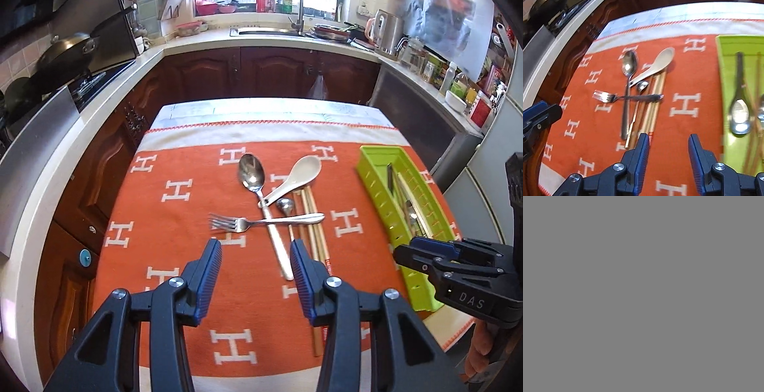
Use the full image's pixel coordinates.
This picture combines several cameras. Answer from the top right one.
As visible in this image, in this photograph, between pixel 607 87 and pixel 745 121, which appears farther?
pixel 607 87

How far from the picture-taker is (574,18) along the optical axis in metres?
0.571

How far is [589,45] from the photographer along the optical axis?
66.8 centimetres

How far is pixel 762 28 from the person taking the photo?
0.831 ft

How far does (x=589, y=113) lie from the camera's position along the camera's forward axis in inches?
13.12

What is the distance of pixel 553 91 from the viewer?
1.653ft

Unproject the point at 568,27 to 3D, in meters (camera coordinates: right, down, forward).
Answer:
(-0.331, -0.296, 0.527)

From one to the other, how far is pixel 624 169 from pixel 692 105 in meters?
0.187

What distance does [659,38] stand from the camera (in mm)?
367

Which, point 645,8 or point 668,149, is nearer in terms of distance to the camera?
point 668,149

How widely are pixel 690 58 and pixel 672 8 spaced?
0.278m

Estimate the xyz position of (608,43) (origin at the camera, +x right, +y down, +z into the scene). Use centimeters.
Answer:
(-12.0, -17.7, 46.6)

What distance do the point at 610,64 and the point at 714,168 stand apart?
0.374 metres

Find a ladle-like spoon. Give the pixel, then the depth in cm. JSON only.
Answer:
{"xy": [739, 113], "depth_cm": 18.9}

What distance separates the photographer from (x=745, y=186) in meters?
0.055

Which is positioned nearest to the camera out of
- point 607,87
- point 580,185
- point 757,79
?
point 580,185

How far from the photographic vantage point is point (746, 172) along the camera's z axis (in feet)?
0.488

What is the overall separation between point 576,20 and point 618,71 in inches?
16.14
